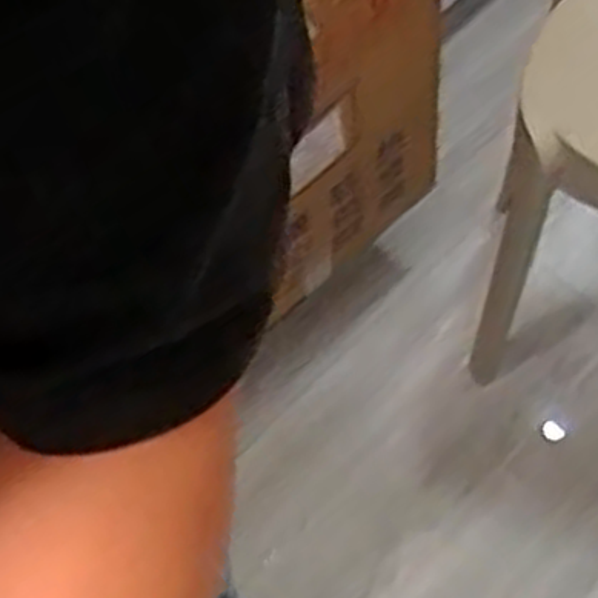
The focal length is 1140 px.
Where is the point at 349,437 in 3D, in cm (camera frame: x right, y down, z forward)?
(6.2, 17.0, 138.5)

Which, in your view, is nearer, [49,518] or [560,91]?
[49,518]

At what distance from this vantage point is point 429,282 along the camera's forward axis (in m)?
1.499

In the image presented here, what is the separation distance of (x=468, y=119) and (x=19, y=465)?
1.206 meters

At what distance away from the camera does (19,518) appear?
0.305m

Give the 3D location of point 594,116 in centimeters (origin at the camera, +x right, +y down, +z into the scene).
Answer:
(30.4, -18.8, 117.5)

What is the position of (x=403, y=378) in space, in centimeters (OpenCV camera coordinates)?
(13.2, 10.1, 142.3)

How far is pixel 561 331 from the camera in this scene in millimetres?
1367

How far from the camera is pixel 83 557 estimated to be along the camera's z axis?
0.969 ft

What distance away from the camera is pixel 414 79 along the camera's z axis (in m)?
1.158

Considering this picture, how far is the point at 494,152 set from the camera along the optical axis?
137.7 centimetres

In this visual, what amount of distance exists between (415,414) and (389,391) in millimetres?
48

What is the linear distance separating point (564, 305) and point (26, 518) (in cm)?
115.7

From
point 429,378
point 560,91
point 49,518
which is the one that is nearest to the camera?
point 49,518

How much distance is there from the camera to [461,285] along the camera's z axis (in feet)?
4.760

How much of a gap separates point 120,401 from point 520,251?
919 millimetres

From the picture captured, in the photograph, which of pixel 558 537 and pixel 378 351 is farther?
pixel 378 351

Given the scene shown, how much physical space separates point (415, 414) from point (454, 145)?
346 millimetres

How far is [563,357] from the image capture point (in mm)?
1341

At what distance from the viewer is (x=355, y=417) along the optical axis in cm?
140.0

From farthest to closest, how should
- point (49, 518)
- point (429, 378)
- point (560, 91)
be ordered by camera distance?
point (429, 378)
point (560, 91)
point (49, 518)

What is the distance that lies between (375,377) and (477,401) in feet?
0.438
